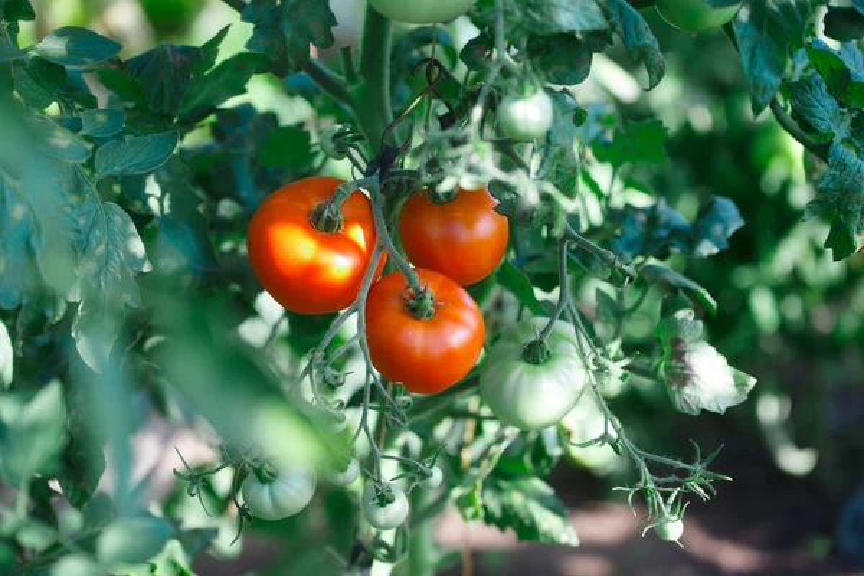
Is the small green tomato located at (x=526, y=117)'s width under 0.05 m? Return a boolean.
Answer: True
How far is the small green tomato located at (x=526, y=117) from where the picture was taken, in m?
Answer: Approx. 0.583 m
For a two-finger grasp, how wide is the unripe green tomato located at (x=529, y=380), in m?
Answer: Approx. 0.061 m
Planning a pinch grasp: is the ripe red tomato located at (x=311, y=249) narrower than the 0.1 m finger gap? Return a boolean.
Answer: True
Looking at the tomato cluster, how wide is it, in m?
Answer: Approx. 0.129 m
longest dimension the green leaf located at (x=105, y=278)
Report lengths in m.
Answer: Approx. 0.079 m
